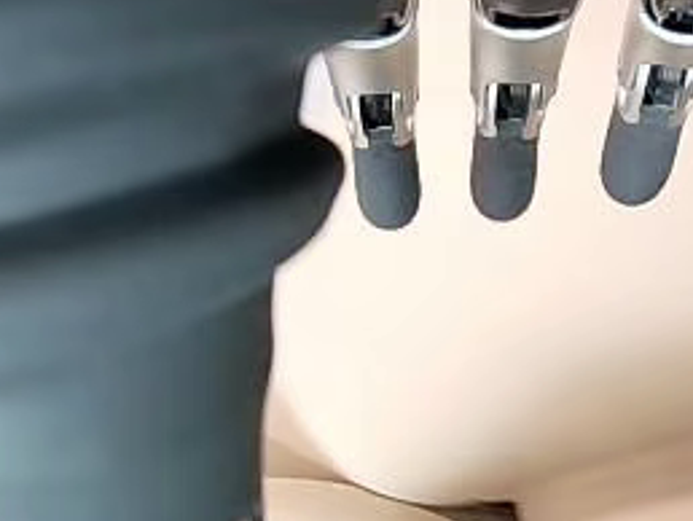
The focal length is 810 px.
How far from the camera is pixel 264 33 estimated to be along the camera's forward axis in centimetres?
5.8

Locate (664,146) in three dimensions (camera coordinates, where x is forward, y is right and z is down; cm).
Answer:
(15.9, 6.5, -2.3)

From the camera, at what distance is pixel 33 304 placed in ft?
0.180

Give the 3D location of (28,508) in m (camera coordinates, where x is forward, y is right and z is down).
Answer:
(0.062, -0.023, 0.018)

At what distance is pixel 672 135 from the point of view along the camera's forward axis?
0.514 ft

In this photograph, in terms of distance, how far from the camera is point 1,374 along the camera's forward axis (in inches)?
2.23

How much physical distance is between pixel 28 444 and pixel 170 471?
0.011 meters

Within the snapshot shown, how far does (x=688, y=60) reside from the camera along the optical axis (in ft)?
0.433

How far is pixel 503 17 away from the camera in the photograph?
14.3 centimetres

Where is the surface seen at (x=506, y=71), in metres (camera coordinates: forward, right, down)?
(0.160, 0.032, -0.038)

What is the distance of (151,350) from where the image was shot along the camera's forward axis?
0.061 metres

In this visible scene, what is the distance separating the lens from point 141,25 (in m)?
0.052

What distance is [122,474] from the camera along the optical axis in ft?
0.208
